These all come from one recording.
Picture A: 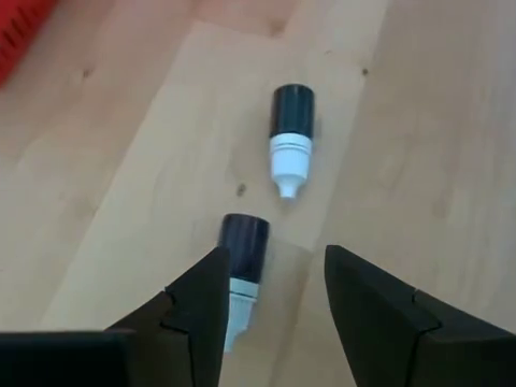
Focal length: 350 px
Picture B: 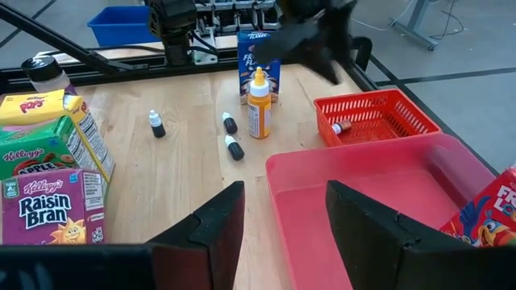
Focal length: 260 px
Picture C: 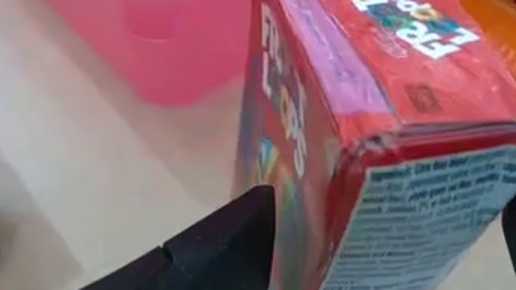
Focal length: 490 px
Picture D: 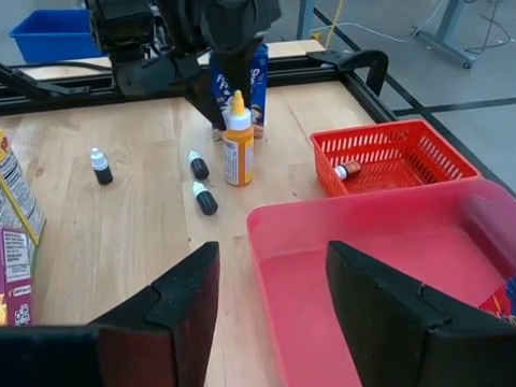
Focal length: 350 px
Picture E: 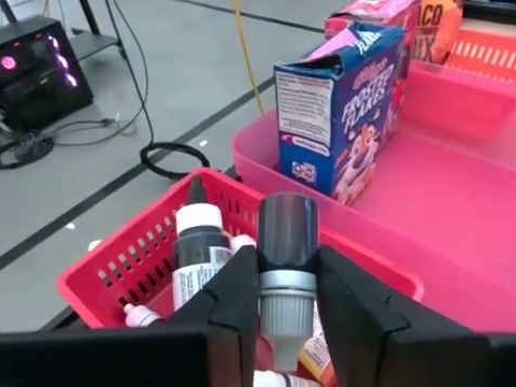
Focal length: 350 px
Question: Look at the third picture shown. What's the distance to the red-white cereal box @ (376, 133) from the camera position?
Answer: about 2.8 inches

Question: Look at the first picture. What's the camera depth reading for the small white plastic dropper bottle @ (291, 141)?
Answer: about 5.4 inches

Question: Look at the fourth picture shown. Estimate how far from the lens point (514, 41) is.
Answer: about 115.9 inches

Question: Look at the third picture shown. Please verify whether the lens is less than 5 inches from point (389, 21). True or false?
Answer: true

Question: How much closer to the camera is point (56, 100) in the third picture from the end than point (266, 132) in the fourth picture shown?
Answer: 11.0 inches

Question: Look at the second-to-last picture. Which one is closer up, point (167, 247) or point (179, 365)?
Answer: point (179, 365)

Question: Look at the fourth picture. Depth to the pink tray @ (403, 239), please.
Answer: about 14.9 inches

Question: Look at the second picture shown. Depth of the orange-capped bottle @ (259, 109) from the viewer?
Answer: about 15.3 inches

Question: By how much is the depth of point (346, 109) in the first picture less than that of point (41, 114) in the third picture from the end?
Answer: 2.6 inches

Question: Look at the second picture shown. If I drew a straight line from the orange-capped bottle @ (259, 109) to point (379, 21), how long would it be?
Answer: about 128.8 inches

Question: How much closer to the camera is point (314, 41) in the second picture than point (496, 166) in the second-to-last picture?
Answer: 60.2 inches

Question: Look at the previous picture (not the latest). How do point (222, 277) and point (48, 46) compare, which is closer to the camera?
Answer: point (222, 277)

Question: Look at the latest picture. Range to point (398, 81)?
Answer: about 11.1 inches

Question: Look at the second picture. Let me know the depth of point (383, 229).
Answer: about 2.6 inches

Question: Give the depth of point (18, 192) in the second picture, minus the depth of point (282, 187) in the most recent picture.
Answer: 1.5 inches

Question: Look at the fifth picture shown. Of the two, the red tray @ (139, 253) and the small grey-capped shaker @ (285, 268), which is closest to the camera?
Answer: the small grey-capped shaker

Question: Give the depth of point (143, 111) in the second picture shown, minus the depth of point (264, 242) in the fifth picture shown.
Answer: 15.2 inches

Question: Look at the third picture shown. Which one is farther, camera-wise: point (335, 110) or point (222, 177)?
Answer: point (222, 177)

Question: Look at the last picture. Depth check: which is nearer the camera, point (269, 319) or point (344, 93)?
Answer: point (269, 319)

